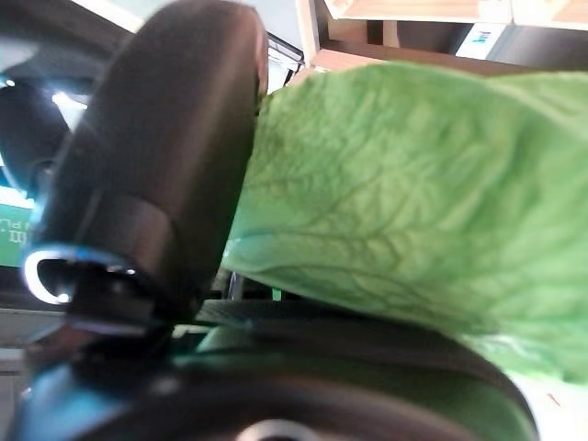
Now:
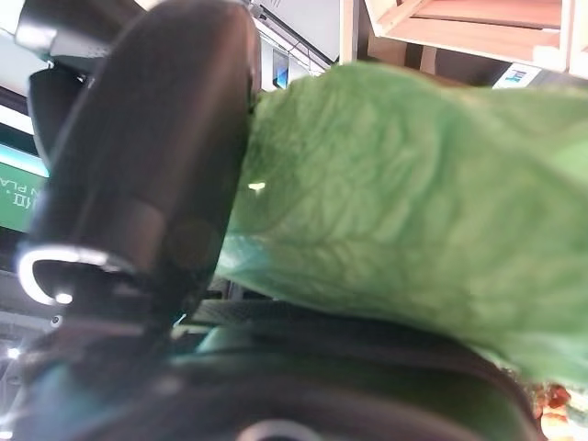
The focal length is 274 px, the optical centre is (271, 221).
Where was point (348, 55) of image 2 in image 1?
[311, 41]
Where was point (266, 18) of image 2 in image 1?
hidden
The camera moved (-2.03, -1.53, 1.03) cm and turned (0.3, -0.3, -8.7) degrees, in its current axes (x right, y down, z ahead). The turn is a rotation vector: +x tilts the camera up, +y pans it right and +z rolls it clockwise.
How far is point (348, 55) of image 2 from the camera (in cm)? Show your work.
In image 1: (311, 41)
Lens distortion: small
Without the rotation = (311, 41) rotated by (-0.3, 0.3, 8.7) degrees = (339, 51)
Parallax in x = 339 - 348 = -9 px, too small to triangulate
Depth: about 67.0 cm
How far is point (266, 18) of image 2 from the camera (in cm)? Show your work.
In image 1: hidden, so can't triangulate
Depth: about 143.3 cm
